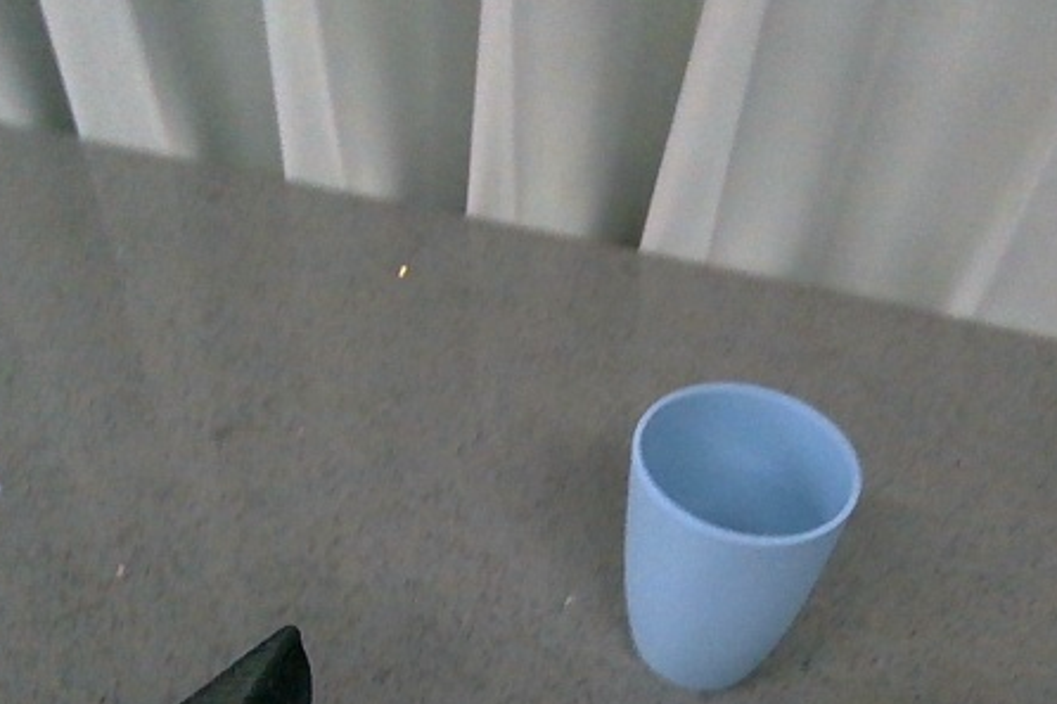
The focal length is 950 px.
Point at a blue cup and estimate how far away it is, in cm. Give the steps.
Location: (742, 475)
Edge pixels: (644, 662), (783, 394)
Apparent span = sqrt((783 - 644)^2 + (662 - 394)^2) = 302 px
Real span ≈ 11.7 cm
Distance from the camera = focal length * real span / apparent span = 950 * 11.7 / 302 = 36.8 cm
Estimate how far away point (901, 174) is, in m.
0.59
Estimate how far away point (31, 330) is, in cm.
51.5
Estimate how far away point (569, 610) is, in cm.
40.5
